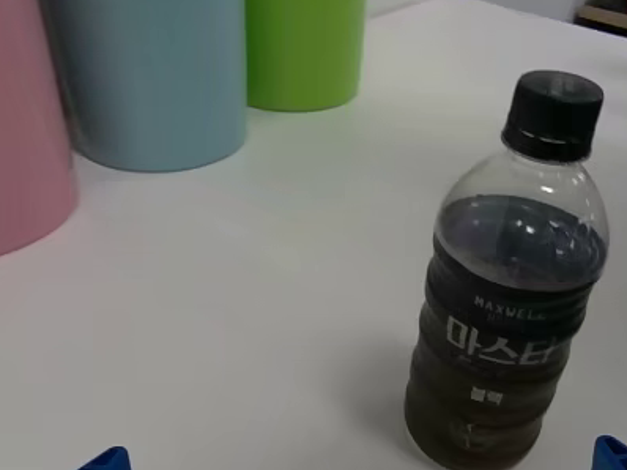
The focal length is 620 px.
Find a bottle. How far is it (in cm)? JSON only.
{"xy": [504, 305], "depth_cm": 23.1}
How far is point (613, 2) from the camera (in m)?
1.550
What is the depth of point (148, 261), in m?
0.422
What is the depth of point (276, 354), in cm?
35.5
